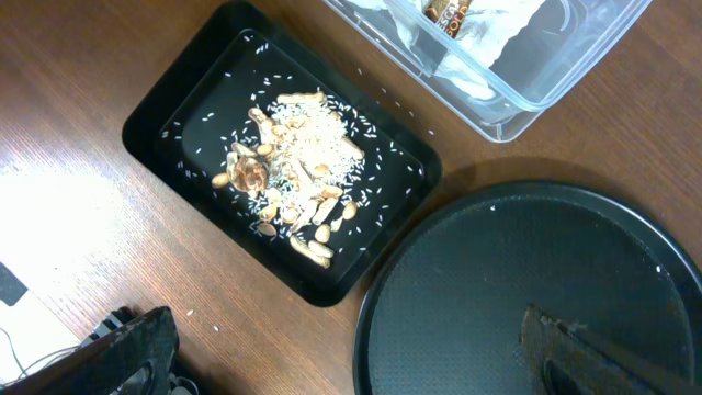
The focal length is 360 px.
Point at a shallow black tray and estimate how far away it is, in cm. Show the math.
Position in the image: (239, 53)
Endpoints: (173, 64), (389, 241)
Size in pixels = √((389 − 173)² + (241 − 64)²) = 279 px
True size ≈ 27.7 cm
Depth = focal length × true size ÷ size in pixels = 360 × 27.7 ÷ 279 = 35.7 cm
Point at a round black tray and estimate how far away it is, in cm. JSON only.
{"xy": [542, 243], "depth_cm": 37.0}
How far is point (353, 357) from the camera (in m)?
0.362
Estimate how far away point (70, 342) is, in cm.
37.9
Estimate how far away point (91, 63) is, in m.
0.385
